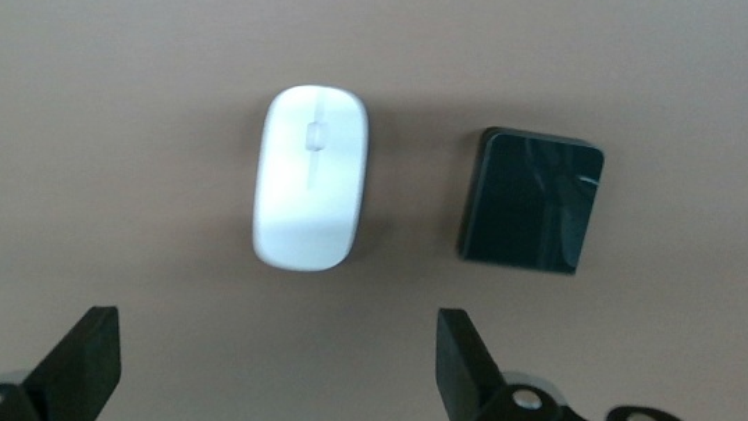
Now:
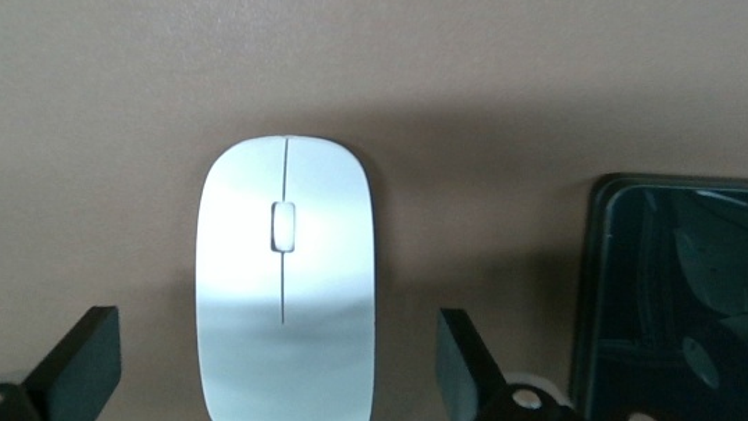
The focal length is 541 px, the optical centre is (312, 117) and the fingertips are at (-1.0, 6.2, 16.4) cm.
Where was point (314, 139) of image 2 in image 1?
[336, 91]
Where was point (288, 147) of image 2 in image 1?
[321, 93]
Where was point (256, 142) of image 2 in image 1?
[302, 87]
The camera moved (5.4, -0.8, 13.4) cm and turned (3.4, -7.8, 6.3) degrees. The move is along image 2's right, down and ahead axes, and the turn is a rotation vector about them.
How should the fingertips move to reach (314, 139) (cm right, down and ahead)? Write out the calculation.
Same point in image 1: (336, 91)
Lens distortion: small
Without the rotation = (336, 91) rotated by (-3.4, 7.8, -6.3) degrees = (409, 116)
Parallax in x = 409 - 314 = 95 px
Pixels from centre = 409 - 312 = 97 px
Depth = (focal length * move right - pixels from centre * move ahead) / parallax = (541 * 5.4 - 97 * 13.4) / 95 = (2921.4 - 1299.8) / 95 = 1621.6 / 95 = 17.1 cm
Right of the camera = (x - centre x) * depth / focal length = (314 - 312) * 17.1 / 541 = 0.1 cm
Down from the camera = (y - centre y) * depth / focal length = (139 - 117) * 17.1 / 541 = 0.7 cm
Offset = (right, down, depth) - fingertips = (0.1, 0.7, 17.1) - (-1.0, 6.2, 16.4) = (1.1, -5.5, 0.7) cm
Would closing now pinch that exact spot? no
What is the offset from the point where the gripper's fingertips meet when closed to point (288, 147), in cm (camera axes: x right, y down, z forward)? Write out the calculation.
Same point in image 1: (321, 93)
Lens distortion: small
Without the rotation = (321, 93) rotated by (-3.4, 7.8, -6.3) degrees = (394, 120)
Parallax in x = 394 - 288 = 106 px
Pixels from centre = 394 - 312 = 82 px
Depth = (focal length * move right - pixels from centre * move ahead) / parallax = (541 * 5.4 - 82 * 13.4) / 106 = (2921.4 - 1098.8) / 106 = 1822.6 / 106 = 17.2 cm
Right of the camera = (x - centre x) * depth / focal length = (288 - 312) * 17.2 / 541 = -0.8 cm
Down from the camera = (y - centre y) * depth / focal length = (147 - 117) * 17.2 / 541 = 1.0 cm
Offset = (right, down, depth) - fingertips = (-0.8, 1.0, 17.2) - (-1.0, 6.2, 16.4) = (0.2, -5.2, 0.8) cm
Would closing now pinch that exact spot? no
